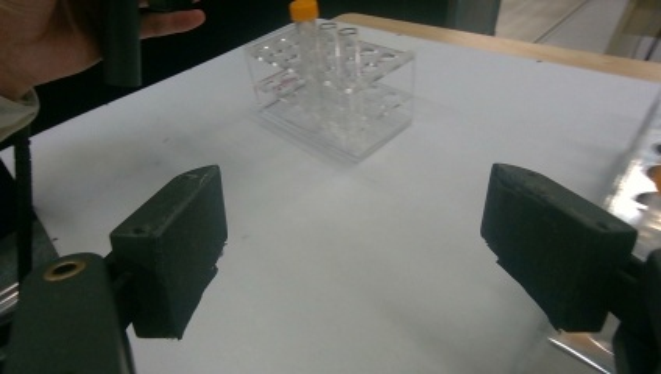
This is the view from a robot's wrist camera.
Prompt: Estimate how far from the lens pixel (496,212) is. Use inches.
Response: About 3.7in.

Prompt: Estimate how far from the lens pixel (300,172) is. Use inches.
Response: About 12.0in.

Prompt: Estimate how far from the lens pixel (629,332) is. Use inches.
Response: About 2.6in.

